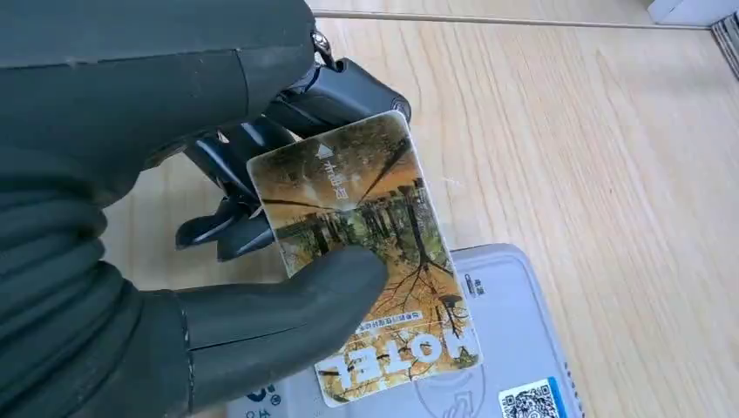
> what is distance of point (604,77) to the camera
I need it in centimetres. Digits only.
26
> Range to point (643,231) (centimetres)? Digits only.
21
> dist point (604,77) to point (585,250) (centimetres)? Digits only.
14
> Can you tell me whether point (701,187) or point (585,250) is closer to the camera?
point (585,250)
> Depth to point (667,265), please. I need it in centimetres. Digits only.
21
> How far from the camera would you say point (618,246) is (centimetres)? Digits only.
20
